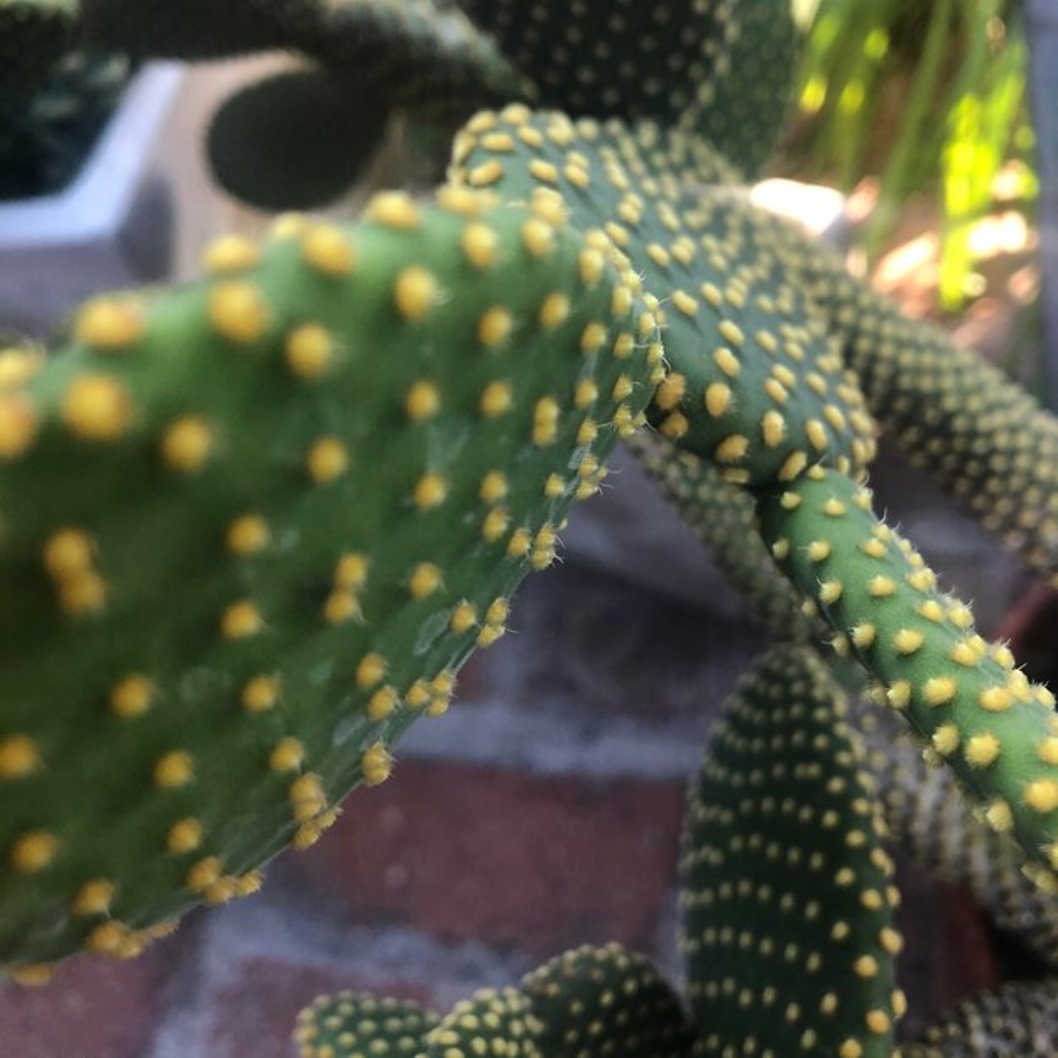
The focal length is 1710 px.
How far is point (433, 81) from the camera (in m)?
0.325
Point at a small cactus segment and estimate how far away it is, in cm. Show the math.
Location: (698, 283)
Edge pixels: (523, 107), (850, 469)
Size in pixels = √((850 - 523)² + (469 - 107)²) = 488 px
Physical size ≈ 7.5 cm
Depth = focal length × physical size / size in pixels = 1710 × 7.5 / 488 = 26.3 cm
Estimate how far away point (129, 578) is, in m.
0.180
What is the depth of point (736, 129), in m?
0.345
